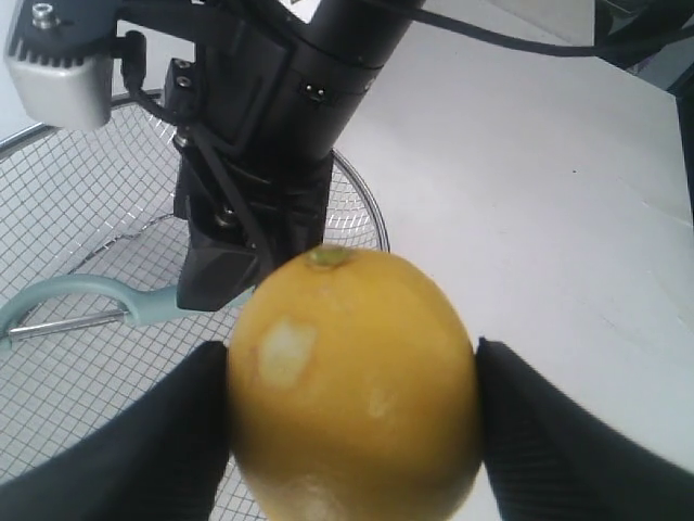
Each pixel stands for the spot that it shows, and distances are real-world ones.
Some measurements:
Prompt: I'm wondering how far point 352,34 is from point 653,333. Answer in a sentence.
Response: The segment joining point 653,333 and point 352,34 has a length of 36.6 cm.

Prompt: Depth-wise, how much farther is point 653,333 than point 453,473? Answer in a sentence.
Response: The extra depth of point 653,333 over point 453,473 is 31.3 cm.

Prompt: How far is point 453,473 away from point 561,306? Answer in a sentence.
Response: The straight-line distance between point 453,473 and point 561,306 is 33.7 cm.

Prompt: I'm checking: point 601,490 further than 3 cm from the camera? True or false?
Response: true

